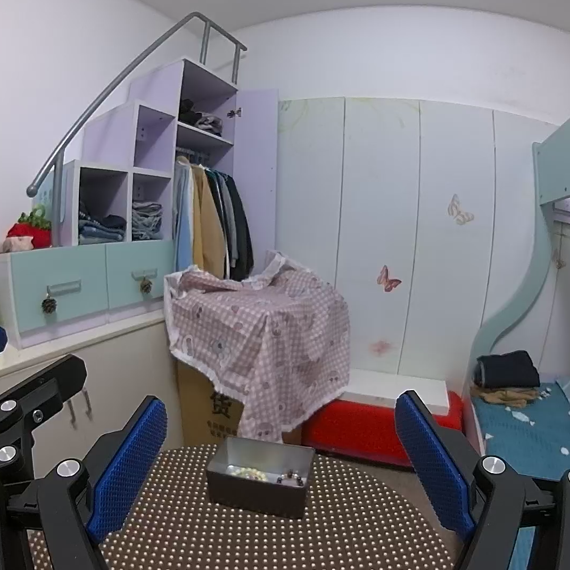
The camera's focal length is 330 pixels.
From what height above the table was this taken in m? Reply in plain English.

The camera is at 0.377 meters.

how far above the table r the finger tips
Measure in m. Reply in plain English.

The tips are 0.311 meters up.

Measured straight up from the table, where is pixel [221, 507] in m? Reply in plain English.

It's 0.000 meters up.

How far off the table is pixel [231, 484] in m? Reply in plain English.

Its height is 0.051 meters.

